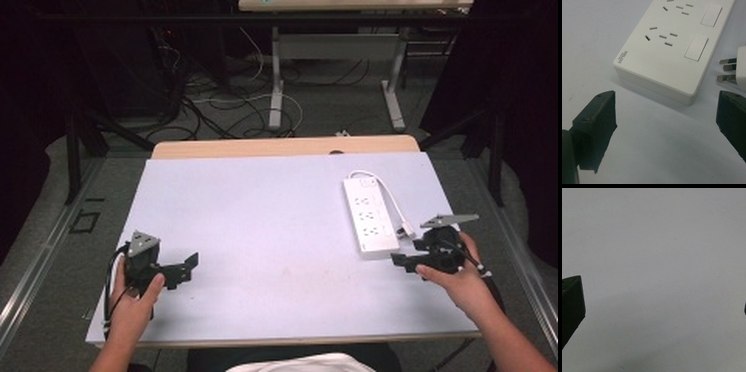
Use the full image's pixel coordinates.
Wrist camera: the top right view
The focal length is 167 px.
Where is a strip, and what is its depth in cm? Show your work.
Location: (673, 50)
Endpoints: (638, 22), (712, 53)
Apparent size = √((712 − 638)² + (53 − 22)²) = 80 px
True size ≈ 8.5 cm
Distance = focal length × true size ÷ apparent size = 167 × 8.5 ÷ 80 = 17.7 cm
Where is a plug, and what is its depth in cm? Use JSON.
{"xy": [745, 64], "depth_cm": 13.8}
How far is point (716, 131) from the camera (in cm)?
15.1
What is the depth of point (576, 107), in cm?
17.9
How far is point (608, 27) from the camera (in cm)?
22.0
